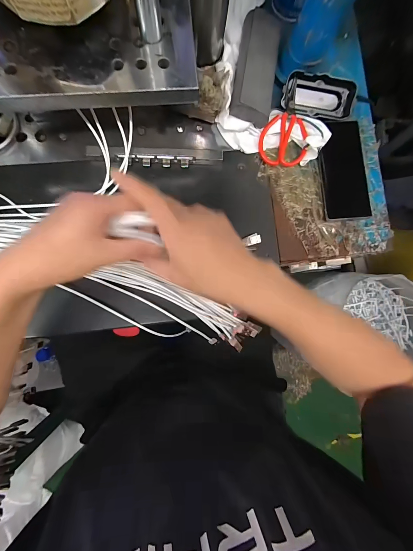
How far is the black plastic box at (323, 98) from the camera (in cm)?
39.9
